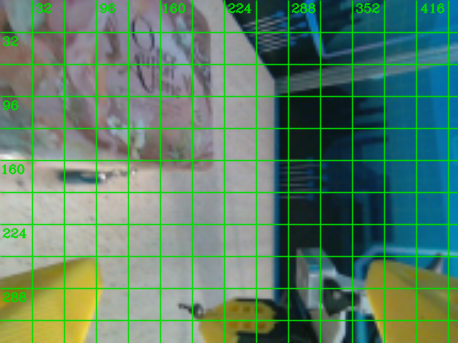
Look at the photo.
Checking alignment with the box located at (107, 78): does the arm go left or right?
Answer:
left
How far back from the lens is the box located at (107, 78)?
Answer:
19.0 centimeters
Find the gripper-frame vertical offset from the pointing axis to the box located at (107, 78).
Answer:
up 4.3 centimeters
